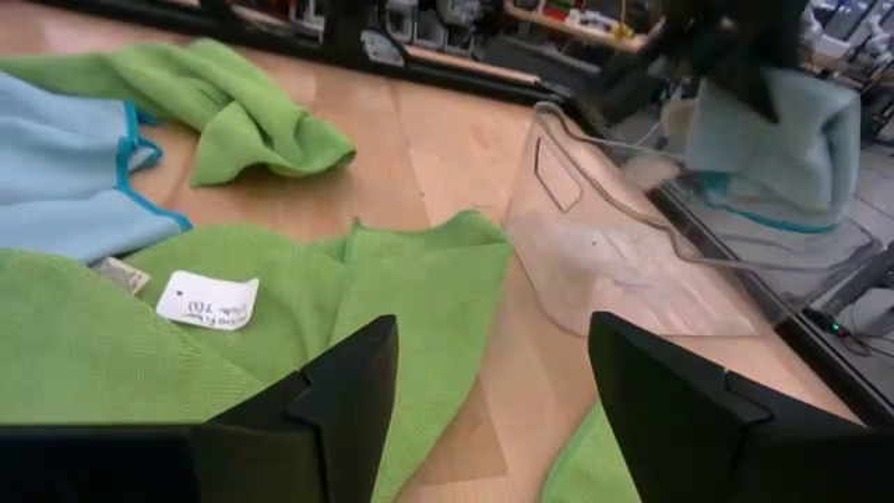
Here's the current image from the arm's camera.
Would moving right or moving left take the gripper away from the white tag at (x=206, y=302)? Right.
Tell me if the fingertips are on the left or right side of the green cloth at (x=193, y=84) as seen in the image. Right.
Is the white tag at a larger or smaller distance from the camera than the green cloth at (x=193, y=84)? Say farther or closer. Closer.
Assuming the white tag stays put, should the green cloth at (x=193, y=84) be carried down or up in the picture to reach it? Down.
